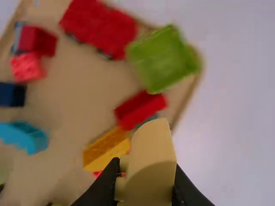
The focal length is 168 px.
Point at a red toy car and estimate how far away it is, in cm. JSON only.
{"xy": [101, 28], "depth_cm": 20.6}
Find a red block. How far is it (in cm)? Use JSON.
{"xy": [139, 109], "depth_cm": 19.7}
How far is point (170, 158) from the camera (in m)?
0.063
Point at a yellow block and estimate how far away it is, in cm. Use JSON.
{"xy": [152, 168], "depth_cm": 6.2}
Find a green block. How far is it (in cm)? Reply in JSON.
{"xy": [163, 58], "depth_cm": 20.1}
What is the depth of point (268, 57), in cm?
23.3
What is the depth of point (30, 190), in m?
0.230
